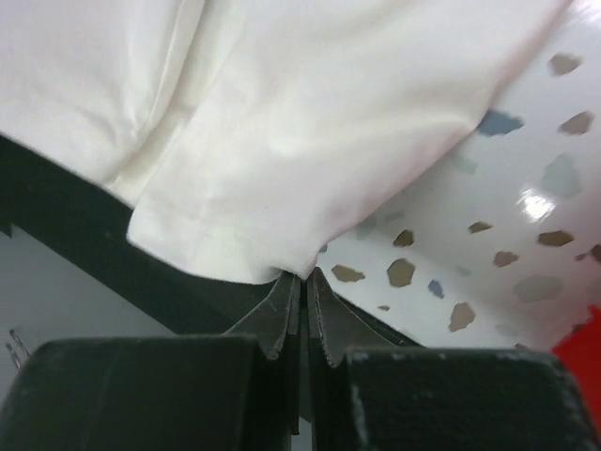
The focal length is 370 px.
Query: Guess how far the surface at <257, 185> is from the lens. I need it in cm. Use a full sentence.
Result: The distance between the lens and the surface at <257, 185> is 16.8 cm.
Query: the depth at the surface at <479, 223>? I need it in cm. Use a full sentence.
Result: The surface at <479, 223> is at a depth of 17.6 cm.
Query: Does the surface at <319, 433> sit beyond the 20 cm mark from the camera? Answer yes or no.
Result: no
